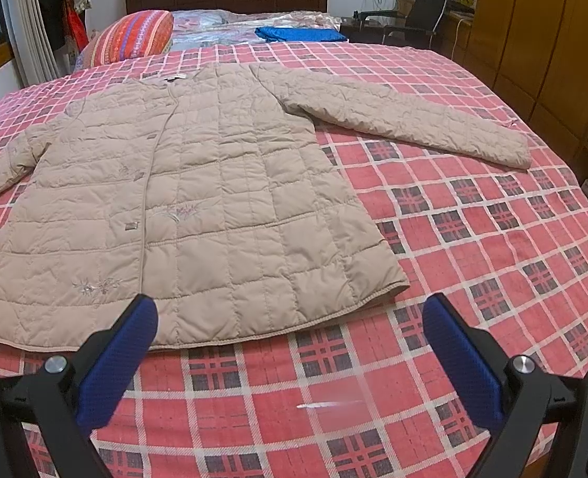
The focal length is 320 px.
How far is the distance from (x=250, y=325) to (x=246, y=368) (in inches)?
1.53

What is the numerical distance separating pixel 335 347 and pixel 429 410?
10.5 cm

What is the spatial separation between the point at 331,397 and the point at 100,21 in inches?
130.74

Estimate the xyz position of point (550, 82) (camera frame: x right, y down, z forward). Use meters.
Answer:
(1.316, -0.753, 1.089)

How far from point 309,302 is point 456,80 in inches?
27.29

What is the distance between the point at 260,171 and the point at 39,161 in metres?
0.390

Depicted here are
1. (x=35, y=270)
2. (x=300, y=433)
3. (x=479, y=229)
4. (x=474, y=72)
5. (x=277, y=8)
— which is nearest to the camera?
(x=300, y=433)

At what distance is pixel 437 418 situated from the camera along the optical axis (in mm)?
227

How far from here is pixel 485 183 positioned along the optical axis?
1.338ft

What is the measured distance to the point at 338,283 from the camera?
0.294 meters

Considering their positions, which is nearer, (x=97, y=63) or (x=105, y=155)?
(x=105, y=155)

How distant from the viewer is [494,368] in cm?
6.8

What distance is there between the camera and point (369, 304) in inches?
11.87

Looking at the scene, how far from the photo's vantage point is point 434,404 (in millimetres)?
235

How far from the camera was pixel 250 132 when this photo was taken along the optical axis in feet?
1.459

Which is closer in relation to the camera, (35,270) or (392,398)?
(392,398)

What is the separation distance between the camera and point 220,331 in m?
0.267

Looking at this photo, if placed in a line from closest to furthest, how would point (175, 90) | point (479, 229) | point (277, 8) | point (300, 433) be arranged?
point (300, 433) < point (479, 229) < point (175, 90) < point (277, 8)

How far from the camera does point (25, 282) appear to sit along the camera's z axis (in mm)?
273

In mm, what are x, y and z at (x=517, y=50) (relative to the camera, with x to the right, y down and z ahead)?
(1272, -1017, 1235)

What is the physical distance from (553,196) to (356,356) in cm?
42.6

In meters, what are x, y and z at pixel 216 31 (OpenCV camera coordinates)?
(-0.553, -1.461, 1.879)

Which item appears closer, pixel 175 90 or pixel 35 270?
pixel 35 270
